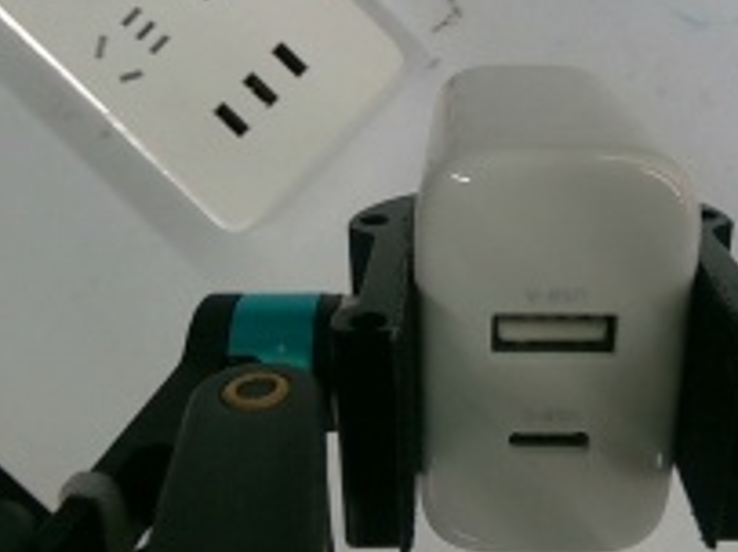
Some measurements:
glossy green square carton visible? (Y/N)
N
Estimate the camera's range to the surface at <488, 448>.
roughly 9.3 cm
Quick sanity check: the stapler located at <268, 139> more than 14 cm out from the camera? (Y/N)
I can't spot any stapler.
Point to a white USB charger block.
<554, 343>
